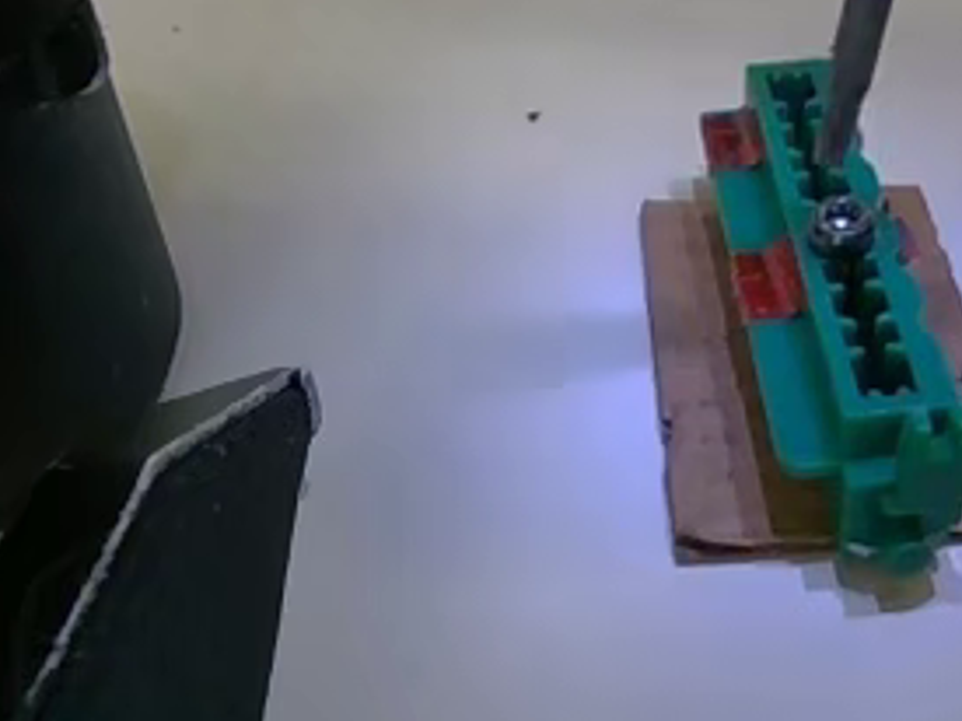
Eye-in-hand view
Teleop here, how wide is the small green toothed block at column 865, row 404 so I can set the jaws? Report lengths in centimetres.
1.3cm

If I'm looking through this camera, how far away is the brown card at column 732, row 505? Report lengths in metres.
0.106m

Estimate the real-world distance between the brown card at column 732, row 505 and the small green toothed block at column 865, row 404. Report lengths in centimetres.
1.6cm

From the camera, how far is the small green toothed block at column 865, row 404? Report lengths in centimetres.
9.5cm

